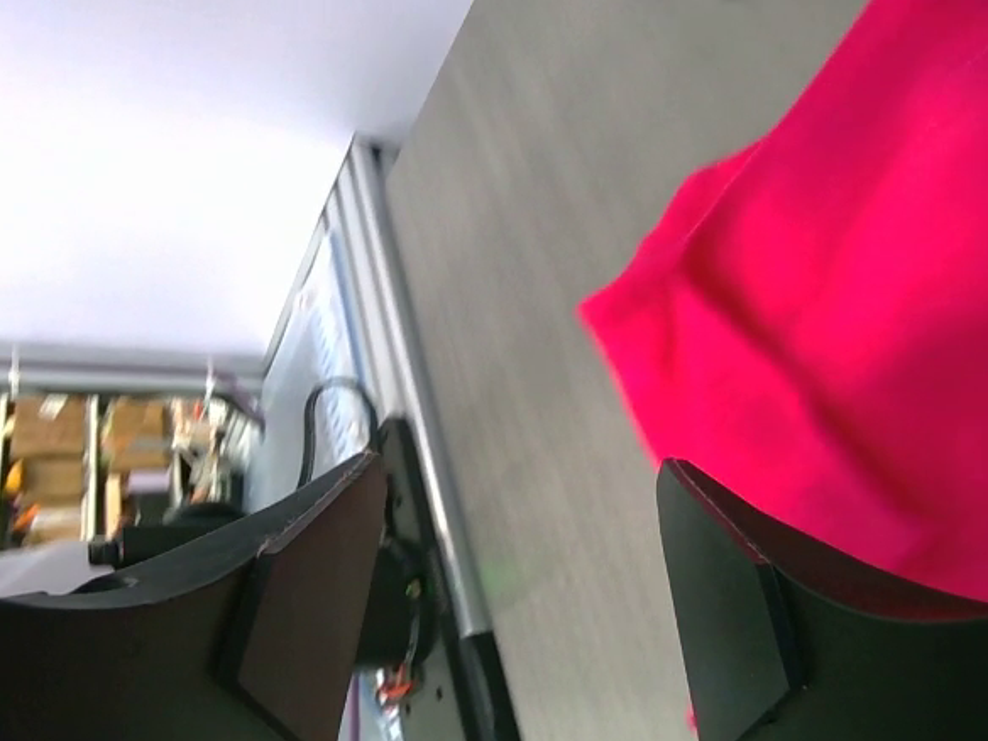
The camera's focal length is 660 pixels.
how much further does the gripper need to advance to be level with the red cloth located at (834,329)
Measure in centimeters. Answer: approx. 3.2 cm
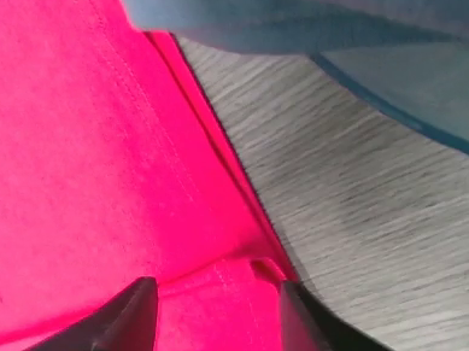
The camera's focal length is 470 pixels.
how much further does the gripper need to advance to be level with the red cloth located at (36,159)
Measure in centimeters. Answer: approx. 9.2 cm
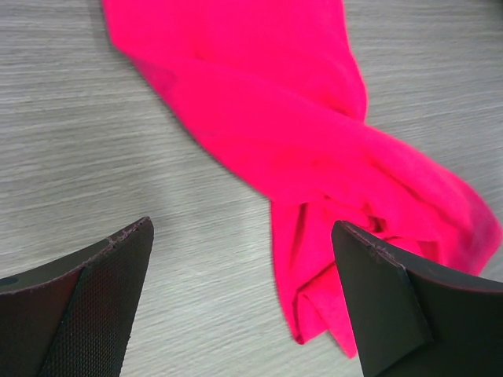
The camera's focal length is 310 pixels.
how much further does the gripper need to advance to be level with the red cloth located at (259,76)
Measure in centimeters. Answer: approx. 14.8 cm
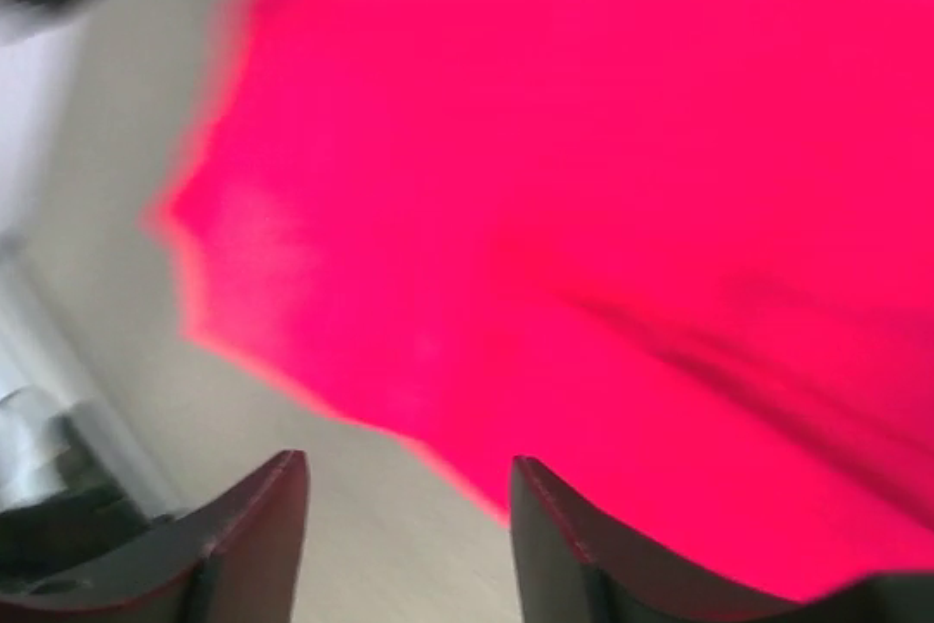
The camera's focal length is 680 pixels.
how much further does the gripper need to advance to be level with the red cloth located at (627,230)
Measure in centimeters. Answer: approx. 11.6 cm
